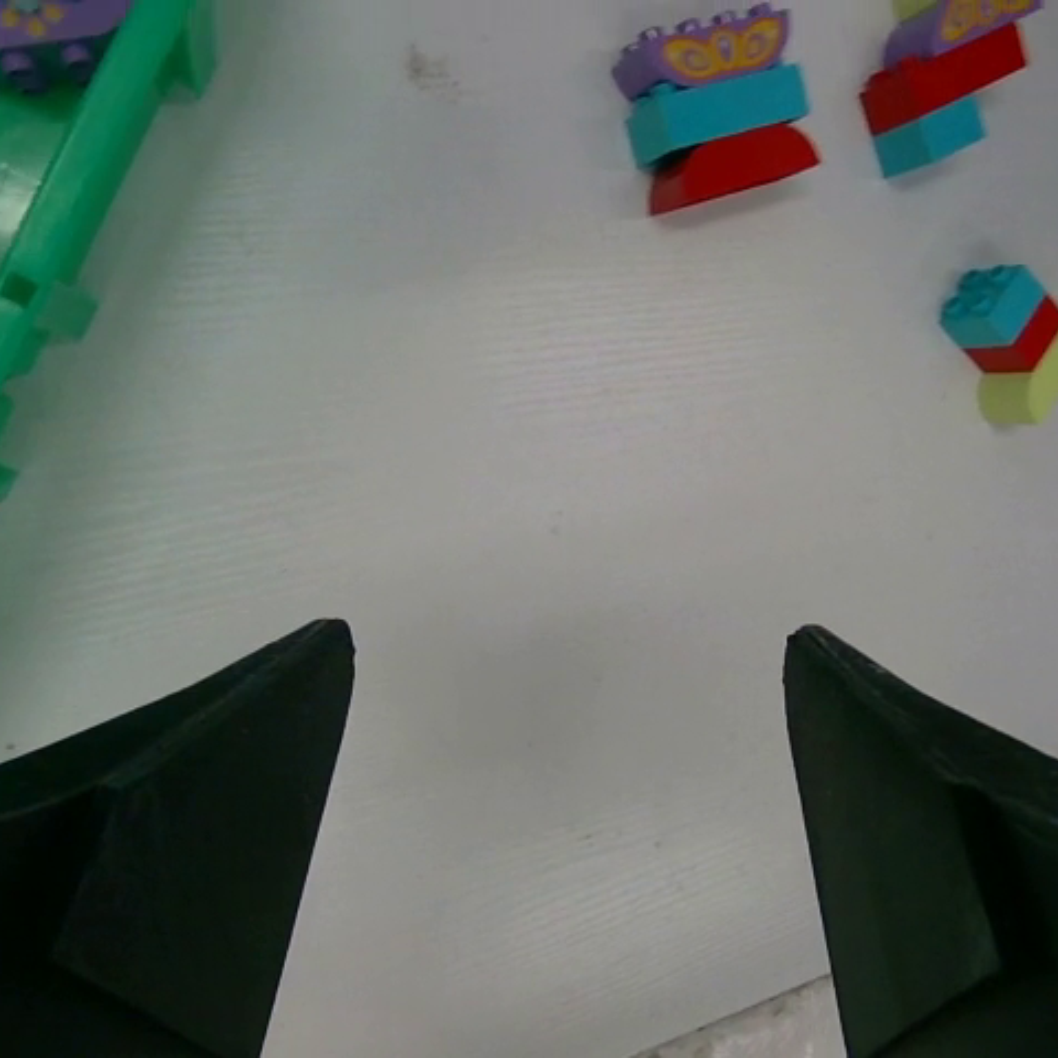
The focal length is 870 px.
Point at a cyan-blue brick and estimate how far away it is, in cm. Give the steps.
Position in the image: (673, 120)
Endpoints: (629, 135), (801, 79)
Span in the image = √((801 - 629)² + (135 - 79)²) = 181 px
Actual span ≈ 6.8 cm
Depth = focal length · actual span / span in the image = 870 · 6.8 / 181 = 32.7 cm
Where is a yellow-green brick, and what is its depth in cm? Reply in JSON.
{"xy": [1021, 397], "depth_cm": 39.5}
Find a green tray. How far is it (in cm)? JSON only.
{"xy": [7, 175], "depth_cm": 26.6}
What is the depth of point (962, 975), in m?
0.075
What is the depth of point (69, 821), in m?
0.071
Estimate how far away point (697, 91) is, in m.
0.312
